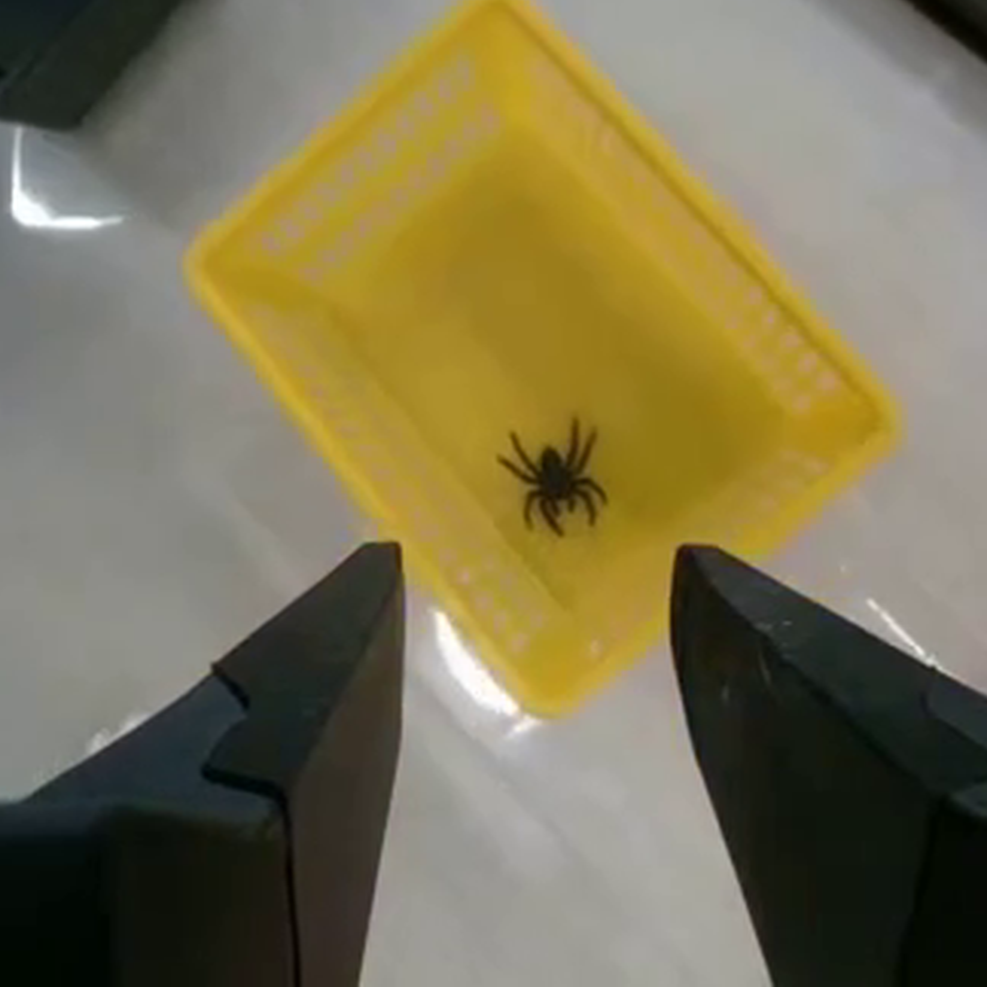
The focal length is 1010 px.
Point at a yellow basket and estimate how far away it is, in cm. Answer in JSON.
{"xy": [479, 281], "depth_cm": 30.2}
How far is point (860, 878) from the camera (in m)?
0.071
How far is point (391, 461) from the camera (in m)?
0.273
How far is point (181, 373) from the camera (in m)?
0.322
